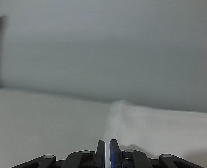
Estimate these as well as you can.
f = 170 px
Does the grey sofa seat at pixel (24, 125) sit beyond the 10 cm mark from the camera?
Yep.
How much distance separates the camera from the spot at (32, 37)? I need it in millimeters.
343 mm.
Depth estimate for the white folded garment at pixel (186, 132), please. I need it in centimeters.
20.6 cm.
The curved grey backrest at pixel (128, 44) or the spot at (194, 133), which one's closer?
The spot at (194, 133).
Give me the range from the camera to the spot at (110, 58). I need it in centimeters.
29.9 cm.
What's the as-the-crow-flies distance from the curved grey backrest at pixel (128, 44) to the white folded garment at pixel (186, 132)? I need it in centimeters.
16.9 cm.
